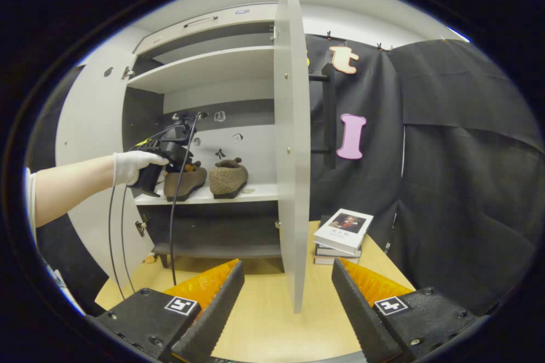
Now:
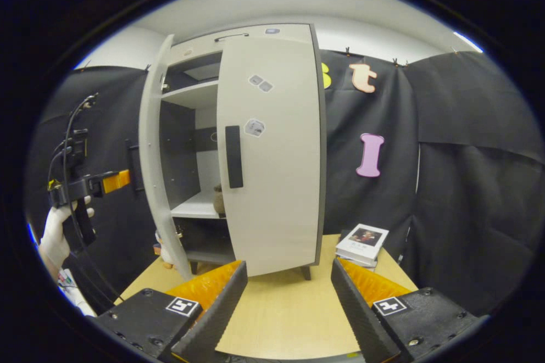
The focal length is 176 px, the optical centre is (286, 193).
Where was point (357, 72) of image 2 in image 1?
[338, 54]
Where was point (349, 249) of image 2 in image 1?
[329, 237]
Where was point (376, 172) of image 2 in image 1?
[358, 154]
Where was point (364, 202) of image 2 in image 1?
[346, 186]
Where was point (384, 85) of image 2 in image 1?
[367, 67]
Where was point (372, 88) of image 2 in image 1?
[353, 69]
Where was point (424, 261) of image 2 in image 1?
[413, 250]
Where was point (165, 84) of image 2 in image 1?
[132, 71]
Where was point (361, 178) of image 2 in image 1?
[342, 160]
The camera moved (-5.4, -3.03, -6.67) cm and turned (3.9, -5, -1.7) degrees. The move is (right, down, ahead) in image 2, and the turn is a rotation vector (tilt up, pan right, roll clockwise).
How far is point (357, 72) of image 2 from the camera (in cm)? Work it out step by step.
In image 1: (338, 54)
Lens distortion: too large to triangulate
Estimated depth: about 86.9 cm
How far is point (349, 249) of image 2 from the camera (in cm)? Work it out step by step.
In image 1: (329, 237)
Lens distortion: too large to triangulate
Estimated depth: about 67.0 cm
